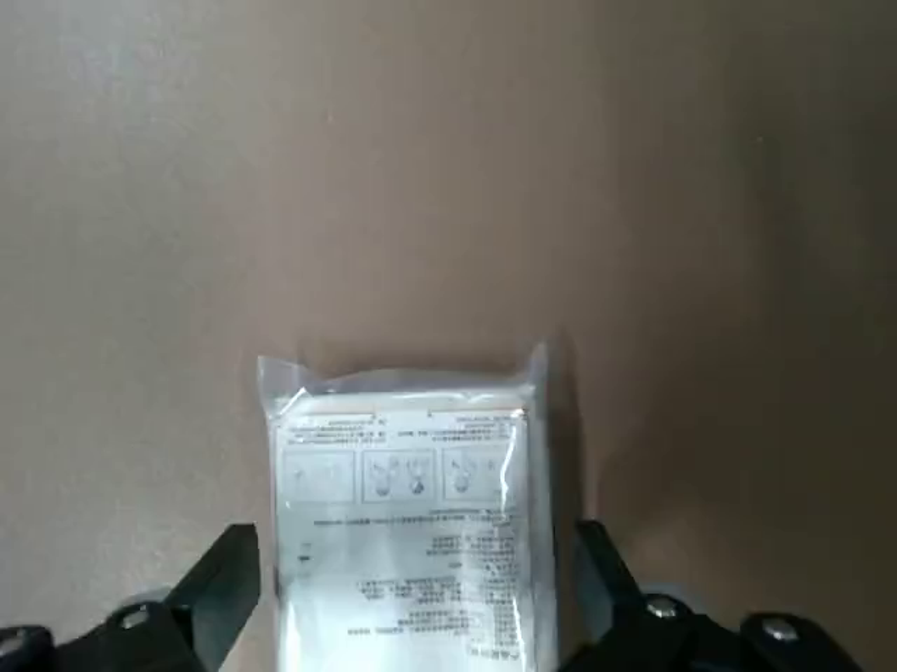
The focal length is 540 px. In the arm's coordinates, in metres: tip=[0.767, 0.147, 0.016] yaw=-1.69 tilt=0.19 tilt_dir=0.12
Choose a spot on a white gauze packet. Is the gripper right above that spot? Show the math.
White gauze packet: at (405, 546)
Going straight down, the gripper lands at: (420, 528)
Error right in the picture ≈ -0.002 m
Error up in the picture ≈ 0.000 m
Picture right, in the arm's axes = (cos(yaw), sin(yaw)) = (cos(-1.69), sin(-1.69)) = (-0.119, -0.993)
Picture up, in the arm's axes = (-sin(yaw), cos(yaw)) = (0.993, -0.119)
Move = error right × picture right + error up × picture up = -0.002 × (-0.119, -0.993) + 0.000 × (0.993, -0.119) = (0.000, 0.002) m
Goal = tip + move = (0.767, 0.147) + (0.000, 0.002) = (0.767, 0.149) m
Length of the move = √(0.000² + 0.002²) = 0.002 m
Lined up (within 0.02 m)? 0.002 < 0.02, so yes
